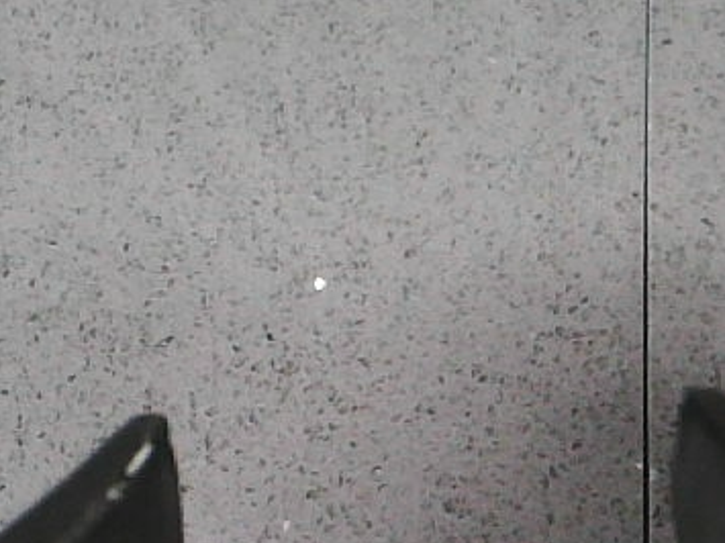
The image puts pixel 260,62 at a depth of 14 inches.
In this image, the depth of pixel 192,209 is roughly 14 inches.
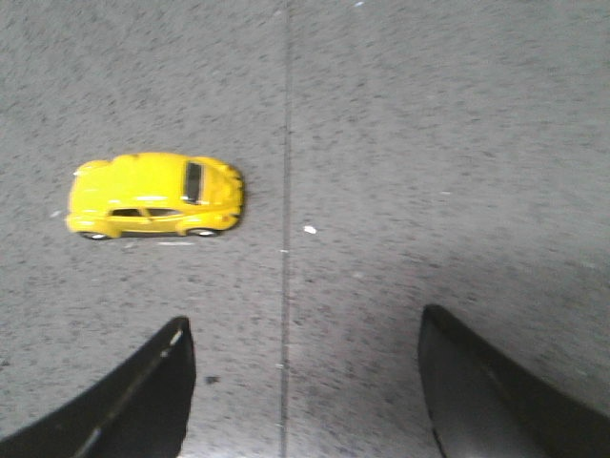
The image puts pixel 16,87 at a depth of 14 inches.
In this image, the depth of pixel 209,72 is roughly 13 inches.
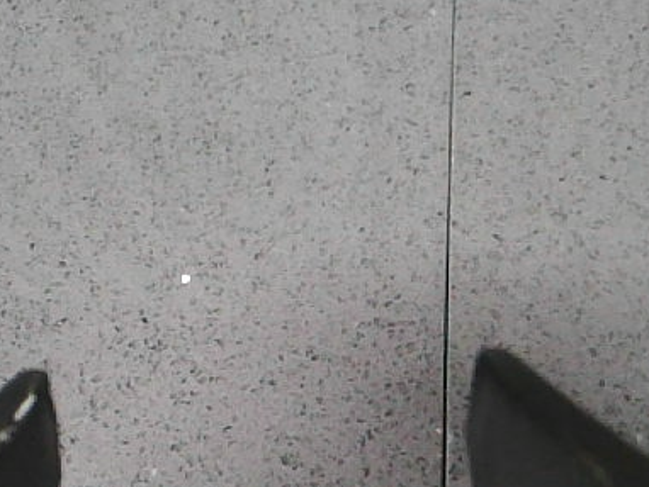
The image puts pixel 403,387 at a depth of 13 inches.
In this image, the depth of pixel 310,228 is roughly 14 inches.
